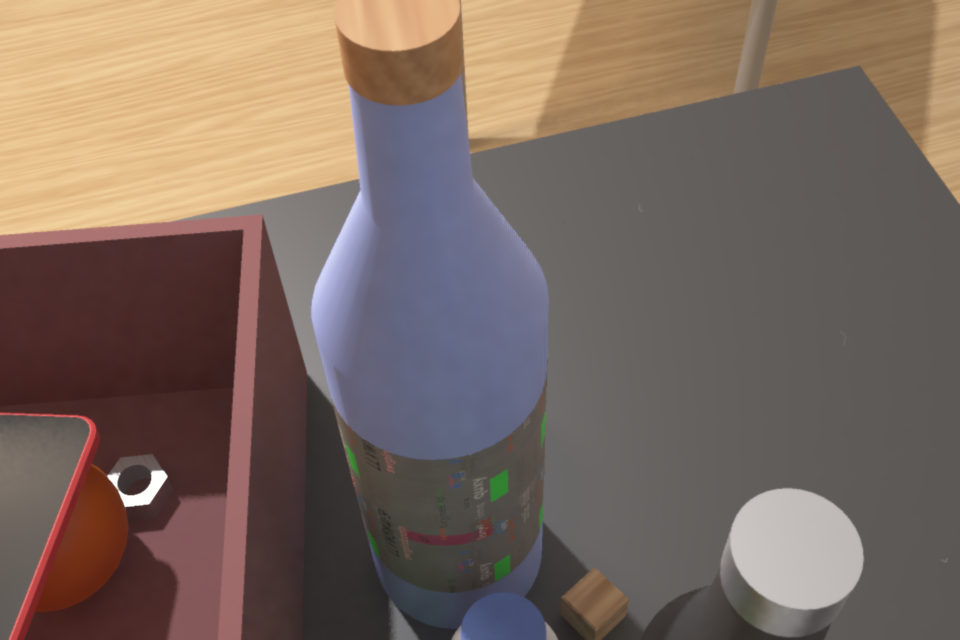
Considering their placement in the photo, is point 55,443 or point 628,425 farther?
point 628,425

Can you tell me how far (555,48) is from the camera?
174.0 centimetres

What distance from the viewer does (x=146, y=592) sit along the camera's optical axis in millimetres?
500

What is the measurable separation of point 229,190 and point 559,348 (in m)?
1.103

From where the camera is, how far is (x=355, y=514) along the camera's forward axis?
523 mm

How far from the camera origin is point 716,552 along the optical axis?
1.662 feet

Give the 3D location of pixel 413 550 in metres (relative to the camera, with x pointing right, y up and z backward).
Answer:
(-0.025, -0.088, -0.430)

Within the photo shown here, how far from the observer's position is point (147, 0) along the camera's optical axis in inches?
72.47

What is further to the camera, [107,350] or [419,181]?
[107,350]

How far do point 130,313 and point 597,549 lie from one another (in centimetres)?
23.5

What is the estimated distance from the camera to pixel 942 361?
562mm

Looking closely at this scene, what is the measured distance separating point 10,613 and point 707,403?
1.057ft

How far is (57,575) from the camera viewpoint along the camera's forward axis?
0.456m

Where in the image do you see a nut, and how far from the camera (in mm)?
[149, 497], 512 mm

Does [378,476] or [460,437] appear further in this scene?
[378,476]

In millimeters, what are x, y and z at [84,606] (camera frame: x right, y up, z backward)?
(-174, -126, -497)

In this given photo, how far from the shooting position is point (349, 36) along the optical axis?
0.864 ft

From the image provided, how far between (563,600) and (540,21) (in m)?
1.430
